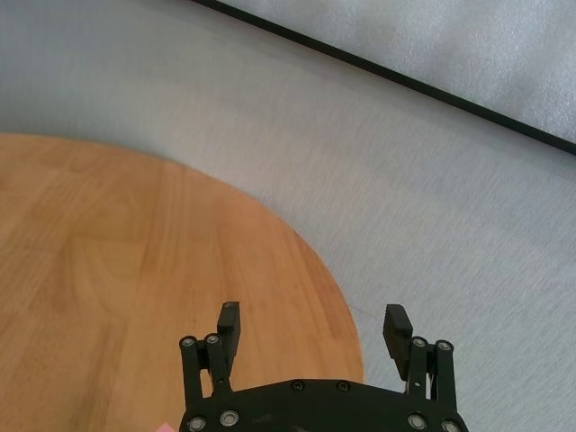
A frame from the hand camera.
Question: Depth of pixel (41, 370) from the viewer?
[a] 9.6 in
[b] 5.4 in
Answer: [a]

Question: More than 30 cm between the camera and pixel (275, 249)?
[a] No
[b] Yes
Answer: [b]

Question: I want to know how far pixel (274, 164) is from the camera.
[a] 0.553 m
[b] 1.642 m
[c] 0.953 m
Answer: [a]

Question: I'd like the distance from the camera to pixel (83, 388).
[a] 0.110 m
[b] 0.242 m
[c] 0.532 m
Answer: [b]

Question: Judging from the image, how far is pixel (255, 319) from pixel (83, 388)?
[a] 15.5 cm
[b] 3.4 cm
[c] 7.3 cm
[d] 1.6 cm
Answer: [a]

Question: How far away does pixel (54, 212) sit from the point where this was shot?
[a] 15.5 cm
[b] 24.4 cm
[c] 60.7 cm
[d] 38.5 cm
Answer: [d]

